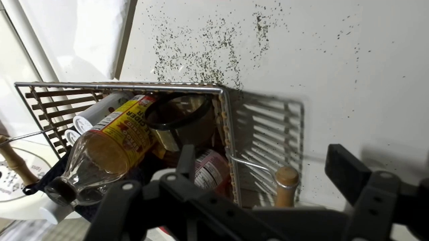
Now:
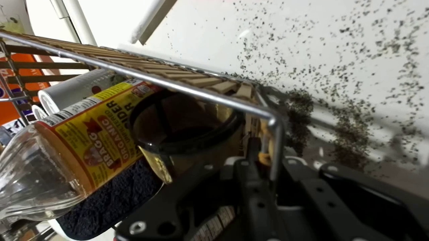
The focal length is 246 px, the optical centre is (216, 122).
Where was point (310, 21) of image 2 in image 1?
[189, 29]
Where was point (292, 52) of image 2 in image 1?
[183, 45]
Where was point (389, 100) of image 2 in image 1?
[228, 69]
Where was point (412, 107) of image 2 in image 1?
[236, 71]
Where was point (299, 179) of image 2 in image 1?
on the gripper
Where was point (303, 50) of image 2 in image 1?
[188, 44]
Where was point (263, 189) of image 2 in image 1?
on the gripper
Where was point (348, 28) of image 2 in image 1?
[206, 34]
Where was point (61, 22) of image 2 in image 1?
out of view
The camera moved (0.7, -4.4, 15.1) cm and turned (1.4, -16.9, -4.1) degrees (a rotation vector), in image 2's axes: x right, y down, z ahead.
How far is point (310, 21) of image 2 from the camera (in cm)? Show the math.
Match in image 1: (189, 29)
Lens distortion: small
Without the rotation = (189, 29) rotated by (-1.4, 16.9, 4.1) degrees = (269, 35)
Shift in x = 269 - 310 = -41 px
Pixels from centre = 269 - 216 = 53 px
Depth = (focal length * move right - pixels from centre * move ahead) / shift = (246 * 0.7 - 53 * 15.1) / (-41) = (172.2 - 800.3) / (-41) = -628.1 / (-41) = 15.3 cm
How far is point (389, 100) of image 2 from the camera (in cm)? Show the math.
Match in image 1: (228, 69)
Lens distortion: small
Without the rotation = (228, 69) rotated by (-1.4, 16.9, 4.1) degrees = (308, 76)
Shift in x = 308 - 389 = -81 px
Pixels from centre = 308 - 216 = 92 px
Depth = (focal length * move right - pixels from centre * move ahead) / shift = (246 * 0.7 - 92 * 15.1) / (-81) = (172.2 - 1389.2) / (-81) = -1217 / (-81) = 15.0 cm
